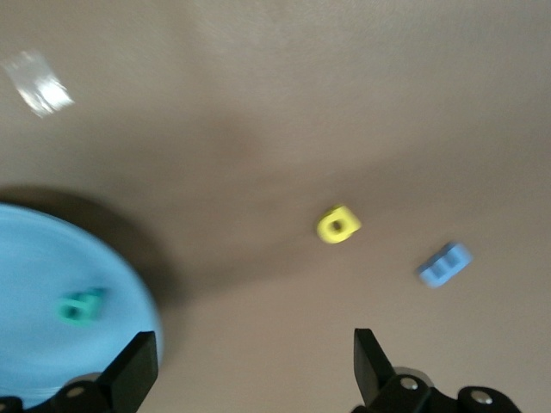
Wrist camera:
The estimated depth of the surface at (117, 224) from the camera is 0.235 metres.
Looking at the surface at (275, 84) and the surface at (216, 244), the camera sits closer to the surface at (275, 84).
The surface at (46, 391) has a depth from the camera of 0.270 metres.
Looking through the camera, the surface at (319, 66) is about 0.211 metres away.
